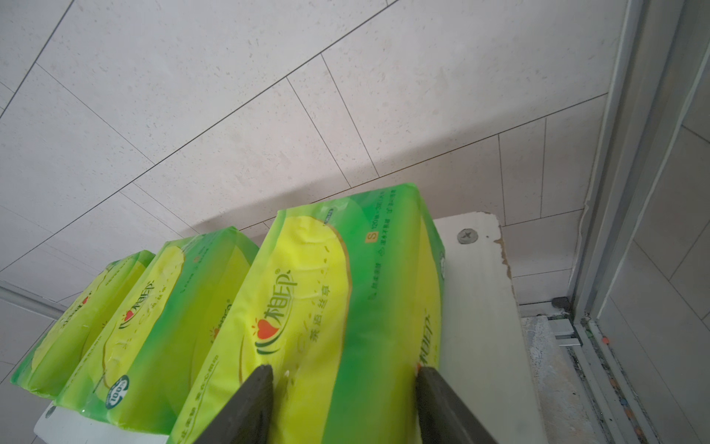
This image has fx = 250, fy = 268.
Which is more close to camera, the surface at 127,259 or the surface at 193,216? Answer in a sentence.
=> Of the surface at 127,259 and the surface at 193,216, the camera is closer to the surface at 127,259.
Does the surface at 134,303 lie farther from the camera than the surface at 396,106? Answer yes or no.
=> No.
7 in: is the surface at 570,355 farther than that from the camera? Answer yes or no.
=> Yes.
Roughly how far is the surface at 295,136 from the surface at 612,76 in the actual scene? Roughly is fine. Answer in a sentence.
=> A straight line from the surface at 295,136 to the surface at 612,76 would be 11 in long.
What is the depth value of the surface at 295,136? Roughly is fine. Answer in a sentence.
=> From the lens, the surface at 295,136 is about 10 in away.
Estimate depth: the surface at 612,76. Roughly is fine. Answer in a sentence.
=> The camera is separated from the surface at 612,76 by 8 in.
I need the actual distance from the surface at 127,259 to the surface at 396,106, not the on-screen one. Roughly is fine. Answer in a sentence.
=> The actual distance between the surface at 127,259 and the surface at 396,106 is close to 13 in.
